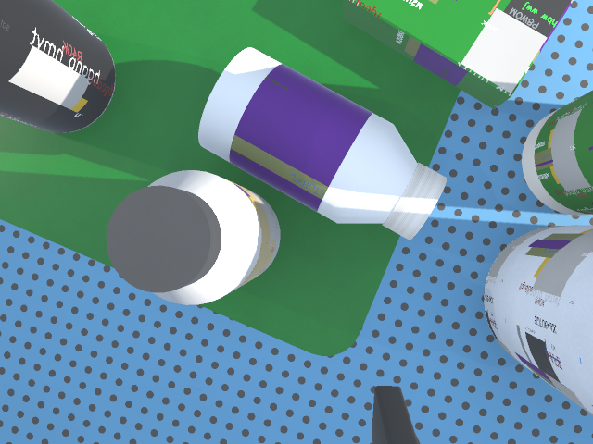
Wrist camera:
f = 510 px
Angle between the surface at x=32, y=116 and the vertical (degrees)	0 degrees
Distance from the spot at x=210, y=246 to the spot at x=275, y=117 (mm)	72 mm
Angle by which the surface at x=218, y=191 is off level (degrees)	63 degrees
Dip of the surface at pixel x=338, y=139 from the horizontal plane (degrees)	10 degrees
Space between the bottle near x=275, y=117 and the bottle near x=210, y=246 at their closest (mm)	6 mm
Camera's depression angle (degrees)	85 degrees
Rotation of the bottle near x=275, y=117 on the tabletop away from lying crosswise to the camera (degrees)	30 degrees
